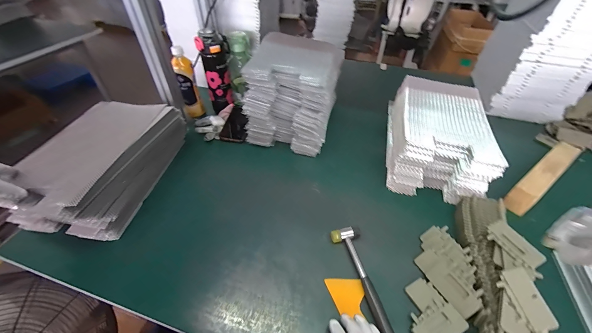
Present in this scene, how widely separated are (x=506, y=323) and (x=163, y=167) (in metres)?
0.760

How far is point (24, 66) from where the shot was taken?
1.230m

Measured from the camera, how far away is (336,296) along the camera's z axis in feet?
1.500

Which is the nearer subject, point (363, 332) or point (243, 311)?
point (363, 332)

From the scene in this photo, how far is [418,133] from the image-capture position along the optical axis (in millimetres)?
565

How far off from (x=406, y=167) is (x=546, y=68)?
22.95 inches

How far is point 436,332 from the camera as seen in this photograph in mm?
408

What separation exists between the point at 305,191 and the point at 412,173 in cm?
25.8

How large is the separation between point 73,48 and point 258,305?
1616 millimetres

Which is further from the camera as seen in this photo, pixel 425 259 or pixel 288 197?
pixel 288 197

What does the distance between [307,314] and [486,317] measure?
0.290 meters

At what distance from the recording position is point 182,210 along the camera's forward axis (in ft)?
1.923

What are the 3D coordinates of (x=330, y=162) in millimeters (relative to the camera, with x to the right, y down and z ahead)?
(96, -12, 708)

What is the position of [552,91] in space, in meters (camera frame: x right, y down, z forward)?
(0.792, -0.232, 0.777)

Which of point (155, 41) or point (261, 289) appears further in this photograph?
point (155, 41)

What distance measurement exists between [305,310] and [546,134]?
0.926m

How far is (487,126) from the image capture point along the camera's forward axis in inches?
24.04

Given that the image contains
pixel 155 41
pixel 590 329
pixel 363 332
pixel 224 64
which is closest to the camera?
pixel 363 332

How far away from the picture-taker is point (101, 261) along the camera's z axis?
46.1 cm

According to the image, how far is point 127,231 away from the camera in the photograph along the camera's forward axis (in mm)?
535

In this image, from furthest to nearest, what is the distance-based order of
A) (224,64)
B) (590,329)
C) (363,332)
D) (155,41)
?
(224,64)
(155,41)
(590,329)
(363,332)

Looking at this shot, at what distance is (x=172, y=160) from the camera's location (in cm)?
69.6

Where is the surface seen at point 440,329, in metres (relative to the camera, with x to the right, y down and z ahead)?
(0.235, 0.266, 0.410)
